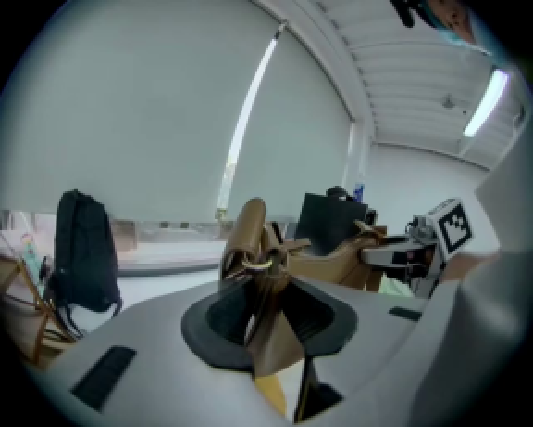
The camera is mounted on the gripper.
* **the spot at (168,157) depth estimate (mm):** 450
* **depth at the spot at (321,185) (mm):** 1338
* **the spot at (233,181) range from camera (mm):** 678
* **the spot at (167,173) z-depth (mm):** 471
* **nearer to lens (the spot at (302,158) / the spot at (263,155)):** spot at (263,155)
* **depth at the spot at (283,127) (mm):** 790
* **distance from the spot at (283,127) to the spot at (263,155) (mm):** 280
